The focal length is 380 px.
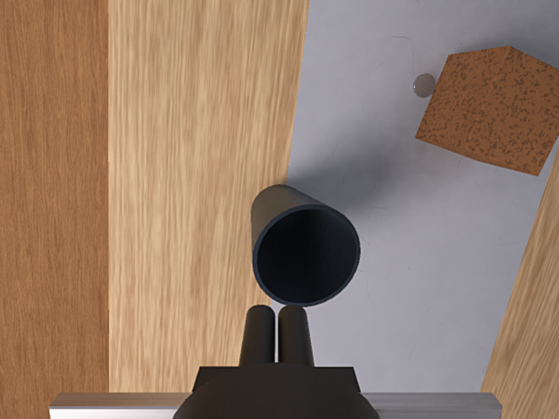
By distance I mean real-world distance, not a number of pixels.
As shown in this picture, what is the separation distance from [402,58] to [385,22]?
3.2 centimetres

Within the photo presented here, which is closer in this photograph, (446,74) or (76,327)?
(446,74)

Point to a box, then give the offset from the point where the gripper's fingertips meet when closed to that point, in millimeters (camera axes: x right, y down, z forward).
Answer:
[495, 109], offset (158, -118, 114)

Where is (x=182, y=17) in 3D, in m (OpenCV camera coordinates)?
(-0.072, -0.144, 0.285)

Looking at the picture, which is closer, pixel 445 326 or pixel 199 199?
pixel 199 199

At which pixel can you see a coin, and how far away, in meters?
[424, 85], 0.333 meters

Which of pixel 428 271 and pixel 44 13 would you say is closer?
pixel 428 271

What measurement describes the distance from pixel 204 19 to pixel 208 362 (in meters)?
0.309

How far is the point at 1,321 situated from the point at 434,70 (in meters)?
1.363

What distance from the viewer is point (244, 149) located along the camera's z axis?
1.056 ft

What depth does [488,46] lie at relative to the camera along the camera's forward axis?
1.102ft

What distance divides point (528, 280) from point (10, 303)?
132.3 cm

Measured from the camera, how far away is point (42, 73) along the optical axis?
38.90 inches

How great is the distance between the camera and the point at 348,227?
0.248 meters

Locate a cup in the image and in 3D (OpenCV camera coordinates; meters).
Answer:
[300, 247], at (0.018, 0.032, 0.323)

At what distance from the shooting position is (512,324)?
1.438 ft

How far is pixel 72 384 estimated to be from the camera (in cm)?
126.3

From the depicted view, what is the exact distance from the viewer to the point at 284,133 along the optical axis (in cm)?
32.5

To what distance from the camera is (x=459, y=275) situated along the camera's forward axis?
1.323ft

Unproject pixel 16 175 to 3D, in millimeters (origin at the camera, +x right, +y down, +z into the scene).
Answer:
(-724, -95, 1046)
